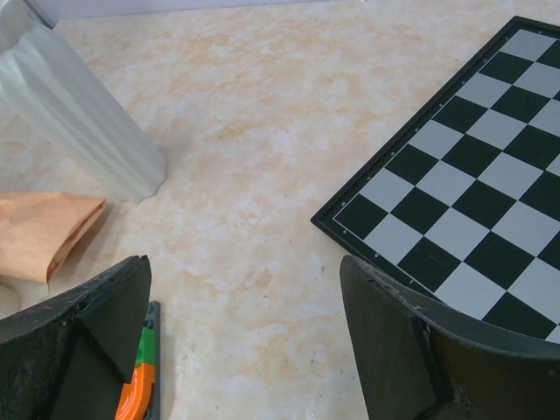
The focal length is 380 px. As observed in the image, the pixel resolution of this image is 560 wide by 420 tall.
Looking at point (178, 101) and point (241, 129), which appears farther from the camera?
point (178, 101)

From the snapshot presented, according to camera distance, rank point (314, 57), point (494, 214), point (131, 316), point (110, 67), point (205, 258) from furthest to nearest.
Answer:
point (110, 67)
point (314, 57)
point (205, 258)
point (494, 214)
point (131, 316)

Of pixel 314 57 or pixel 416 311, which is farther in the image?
pixel 314 57

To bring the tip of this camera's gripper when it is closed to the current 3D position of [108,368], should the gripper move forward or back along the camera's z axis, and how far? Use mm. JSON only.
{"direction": "back", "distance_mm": 45}

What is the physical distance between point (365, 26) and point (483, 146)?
0.252m

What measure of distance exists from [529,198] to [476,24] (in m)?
0.250

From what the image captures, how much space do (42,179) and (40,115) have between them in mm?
252

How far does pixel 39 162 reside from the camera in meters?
0.561

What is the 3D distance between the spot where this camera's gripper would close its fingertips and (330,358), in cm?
20.7

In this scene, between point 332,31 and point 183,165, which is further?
point 332,31

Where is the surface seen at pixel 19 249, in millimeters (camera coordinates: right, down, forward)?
(-285, 43, 390)

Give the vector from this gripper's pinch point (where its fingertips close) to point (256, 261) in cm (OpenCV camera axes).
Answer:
(-0.9, 3.0, 23.3)

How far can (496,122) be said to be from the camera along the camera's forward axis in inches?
14.35

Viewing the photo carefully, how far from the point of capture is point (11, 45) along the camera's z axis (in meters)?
0.289

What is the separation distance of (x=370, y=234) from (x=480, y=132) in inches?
5.64

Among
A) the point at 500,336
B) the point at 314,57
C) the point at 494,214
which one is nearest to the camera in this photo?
the point at 500,336

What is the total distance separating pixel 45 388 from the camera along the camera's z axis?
0.071 m

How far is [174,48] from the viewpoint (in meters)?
0.610

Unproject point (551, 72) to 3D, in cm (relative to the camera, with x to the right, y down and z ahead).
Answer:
(25.7, -13.1, 37.6)

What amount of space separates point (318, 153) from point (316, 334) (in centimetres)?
19.7

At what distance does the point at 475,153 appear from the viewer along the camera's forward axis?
1.163ft

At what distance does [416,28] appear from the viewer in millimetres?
482

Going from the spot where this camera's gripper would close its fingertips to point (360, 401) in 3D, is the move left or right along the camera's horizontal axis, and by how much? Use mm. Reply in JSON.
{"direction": "right", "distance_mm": 77}

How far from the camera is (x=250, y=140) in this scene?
464mm

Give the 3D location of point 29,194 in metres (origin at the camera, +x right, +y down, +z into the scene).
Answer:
(-0.308, -0.019, 0.440)

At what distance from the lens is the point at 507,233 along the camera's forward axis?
0.312m

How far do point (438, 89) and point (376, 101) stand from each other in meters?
0.066
